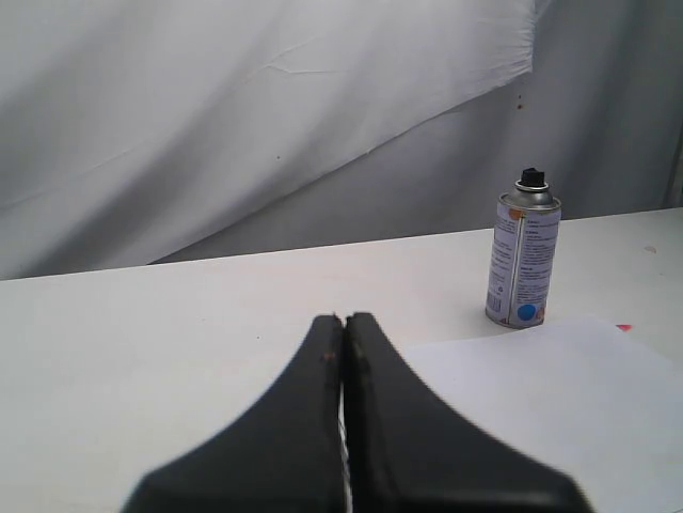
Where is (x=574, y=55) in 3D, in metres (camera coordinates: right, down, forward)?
(0.483, -0.364, 1.089)

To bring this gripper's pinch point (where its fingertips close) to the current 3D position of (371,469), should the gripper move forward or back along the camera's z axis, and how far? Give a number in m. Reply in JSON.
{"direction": "back", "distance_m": 0.055}

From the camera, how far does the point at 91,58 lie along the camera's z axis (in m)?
0.817

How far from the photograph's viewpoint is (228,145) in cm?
93.1

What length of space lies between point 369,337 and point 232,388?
388 mm

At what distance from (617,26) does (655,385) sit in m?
0.888

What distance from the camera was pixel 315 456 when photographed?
0.062 meters

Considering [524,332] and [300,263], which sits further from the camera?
[300,263]

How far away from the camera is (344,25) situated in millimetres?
923

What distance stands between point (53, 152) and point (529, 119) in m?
0.907

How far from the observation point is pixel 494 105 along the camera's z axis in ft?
3.547

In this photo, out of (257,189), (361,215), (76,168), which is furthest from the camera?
(361,215)

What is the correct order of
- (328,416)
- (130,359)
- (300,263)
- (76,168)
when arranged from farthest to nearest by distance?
(76,168) > (300,263) > (130,359) > (328,416)

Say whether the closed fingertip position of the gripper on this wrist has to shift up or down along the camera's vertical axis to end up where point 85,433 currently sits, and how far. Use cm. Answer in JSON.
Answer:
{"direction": "down", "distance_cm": 12.3}

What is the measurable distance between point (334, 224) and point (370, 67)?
312 mm

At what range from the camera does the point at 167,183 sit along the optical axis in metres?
0.918

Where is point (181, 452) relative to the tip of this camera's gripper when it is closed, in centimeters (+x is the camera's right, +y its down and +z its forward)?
(-11.8, 13.1, 27.3)

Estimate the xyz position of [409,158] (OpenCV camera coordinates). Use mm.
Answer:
(142, -150, 1066)

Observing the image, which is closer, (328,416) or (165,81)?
(328,416)

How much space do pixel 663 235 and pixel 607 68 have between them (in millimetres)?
485

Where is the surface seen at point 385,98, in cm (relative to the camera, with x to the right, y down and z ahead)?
(8.8, -25.3, 99.7)

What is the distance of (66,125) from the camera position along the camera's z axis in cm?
83.4

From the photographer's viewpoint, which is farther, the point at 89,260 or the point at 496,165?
the point at 496,165

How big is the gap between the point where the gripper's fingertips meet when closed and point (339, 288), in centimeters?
51.8

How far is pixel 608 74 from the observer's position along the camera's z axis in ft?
3.705

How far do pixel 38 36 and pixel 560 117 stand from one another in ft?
3.240

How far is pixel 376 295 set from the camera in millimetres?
619
